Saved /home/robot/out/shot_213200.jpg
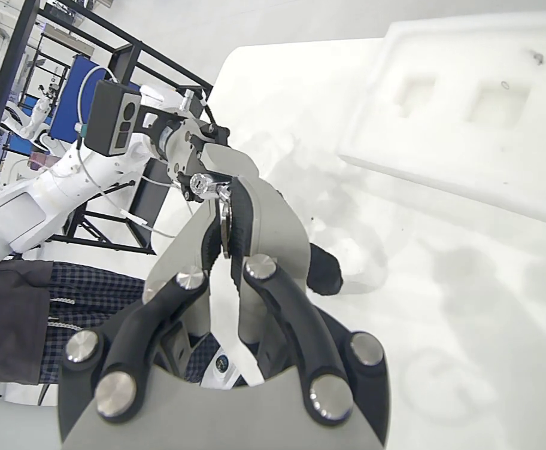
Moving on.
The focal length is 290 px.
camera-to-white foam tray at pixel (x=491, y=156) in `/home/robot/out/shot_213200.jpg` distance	31.2cm
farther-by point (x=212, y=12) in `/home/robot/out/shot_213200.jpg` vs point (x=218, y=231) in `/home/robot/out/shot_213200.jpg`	187.3cm
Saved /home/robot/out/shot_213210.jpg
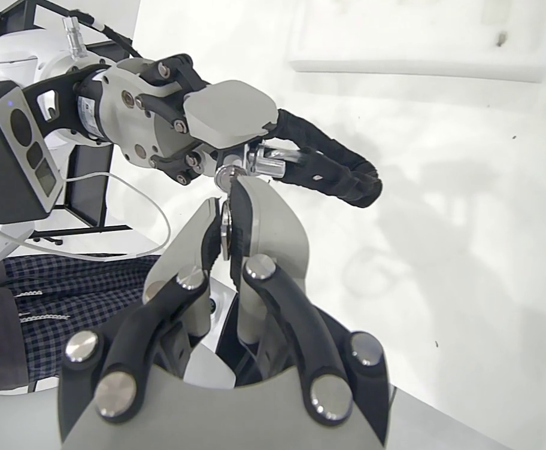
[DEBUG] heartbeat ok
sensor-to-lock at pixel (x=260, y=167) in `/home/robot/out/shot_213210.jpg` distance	15.8cm
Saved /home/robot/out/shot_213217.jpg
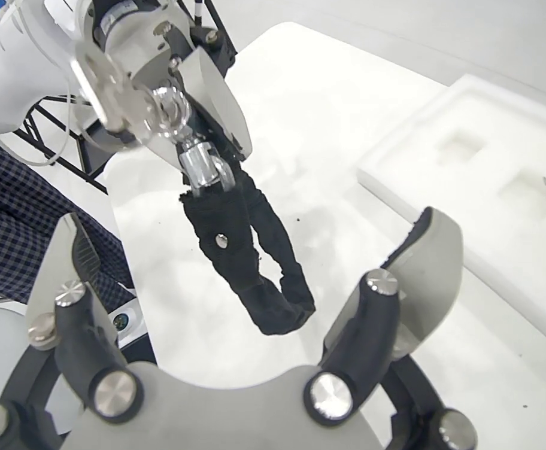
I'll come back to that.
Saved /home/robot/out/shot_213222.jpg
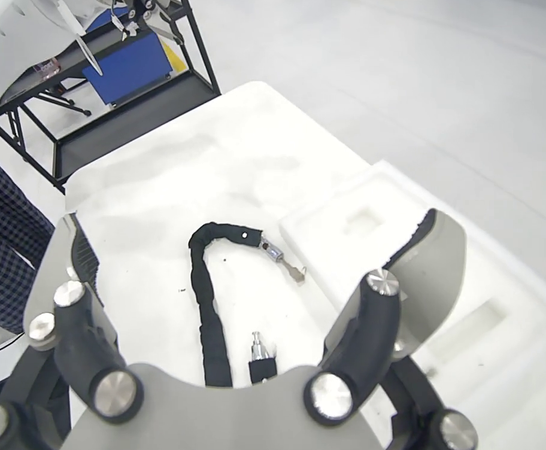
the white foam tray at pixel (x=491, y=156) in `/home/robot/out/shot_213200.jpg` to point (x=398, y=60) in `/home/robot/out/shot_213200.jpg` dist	18.0cm
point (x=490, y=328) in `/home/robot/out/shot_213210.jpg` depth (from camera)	36.5cm
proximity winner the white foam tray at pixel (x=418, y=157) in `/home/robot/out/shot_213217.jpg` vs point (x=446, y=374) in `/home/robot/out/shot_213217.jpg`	Point (x=446, y=374) in `/home/robot/out/shot_213217.jpg`
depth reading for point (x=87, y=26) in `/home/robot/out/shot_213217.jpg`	18.2cm
